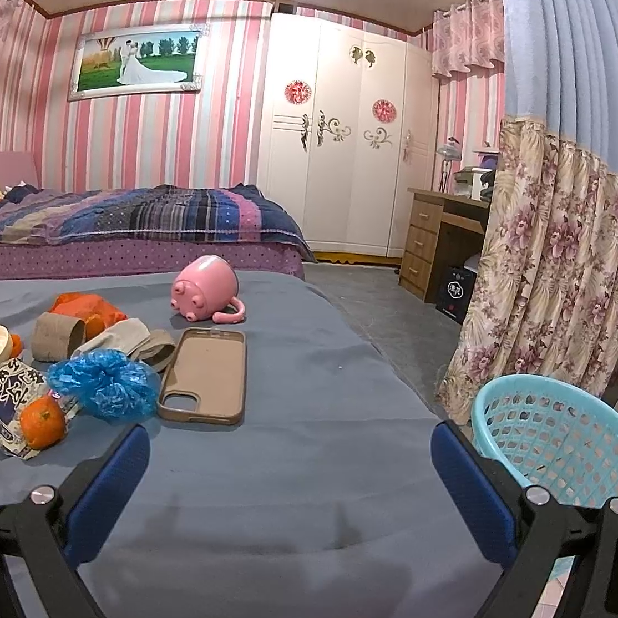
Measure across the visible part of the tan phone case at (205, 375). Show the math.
Physical size: about 7.9 cm
Edges: (165, 372), (245, 378)
Size in pixels = sqrt((245 - 165)^2 + (378 - 372)^2) = 80 px
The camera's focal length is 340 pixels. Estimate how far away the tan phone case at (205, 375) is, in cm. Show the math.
Depth = focal length * physical size / size in pixels = 340 * 7.9 / 80 = 33.6 cm
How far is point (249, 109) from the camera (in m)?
2.741
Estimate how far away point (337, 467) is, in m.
0.237
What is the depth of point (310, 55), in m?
2.123
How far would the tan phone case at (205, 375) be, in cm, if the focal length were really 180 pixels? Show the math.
Depth = focal length * physical size / size in pixels = 180 * 7.9 / 80 = 17.8 cm
